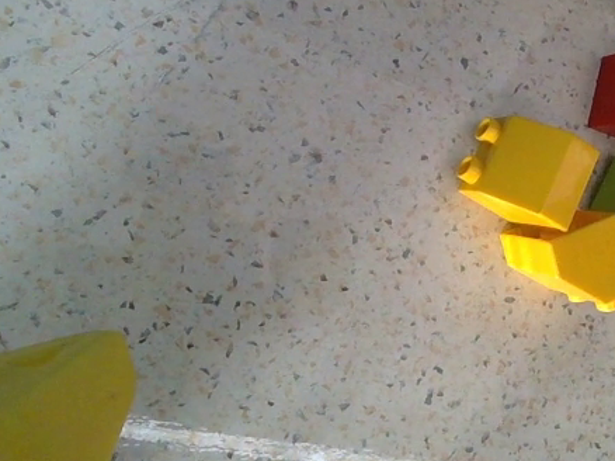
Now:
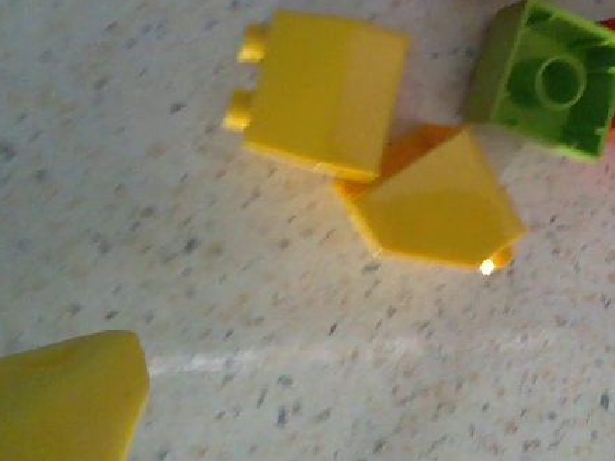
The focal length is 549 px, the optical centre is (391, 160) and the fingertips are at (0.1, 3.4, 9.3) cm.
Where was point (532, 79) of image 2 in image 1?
out of view
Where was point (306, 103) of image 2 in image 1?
[531, 174]
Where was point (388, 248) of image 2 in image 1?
[561, 276]
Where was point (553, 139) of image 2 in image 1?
out of view
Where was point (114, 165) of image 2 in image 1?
[377, 185]
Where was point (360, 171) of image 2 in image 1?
[556, 224]
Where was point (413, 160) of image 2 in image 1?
[586, 225]
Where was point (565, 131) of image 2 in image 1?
out of view
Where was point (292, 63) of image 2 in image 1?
[523, 149]
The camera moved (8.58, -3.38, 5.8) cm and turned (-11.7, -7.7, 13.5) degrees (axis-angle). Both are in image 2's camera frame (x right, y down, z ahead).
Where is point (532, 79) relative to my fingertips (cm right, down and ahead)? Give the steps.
Match in image 1: out of view, so can't triangulate
Depth ≈ 13.1 cm
Right of the camera = (x − centre x) × depth / focal length = (532 − 391) × 13.1 / 549 = 3.4 cm
Down from the camera = (y − centre y) × depth / focal length = (79 − 160) × 13.1 / 549 = -1.9 cm
From the fingertips = (right, down, depth) − fingertips = (3.4, -1.9, 13.1) − (0.1, 3.4, 9.3) = (3.3, -5.3, 3.8) cm
Is that point where the fingertips would close? no
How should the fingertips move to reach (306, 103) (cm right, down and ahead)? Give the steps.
Match in image 1: (531, 174)
Lens distortion: small
With the camera's turn undone = (531, 174) rotated by (11.7, 7.7, -13.5) degrees = (602, 15)
Parallax in x = 602 − 306 = 296 px
Pixels from centre = 602 − 391 = 211 px
Depth = (focal length × move right − pixels from centre × move ahead) / parallax = (549 × 8.58 − 211 × 5.8) / 296 = (4710.42 − 1223.8) / 296 = 3486.62 / 296 = 11.8 cm
Right of the camera = (x − centre x) × depth / focal length = (306 − 391) × 11.8 / 549 = -1.8 cm
Down from the camera = (y − centre y) × depth / focal length = (103 − 160) × 11.8 / 549 = -1.2 cm
From the fingertips = (right, down, depth) − fingertips = (-1.8, -1.2, 11.8) − (0.1, 3.4, 9.3) = (-1.9, -4.6, 2.5) cm
Is that point where the fingertips would close? no
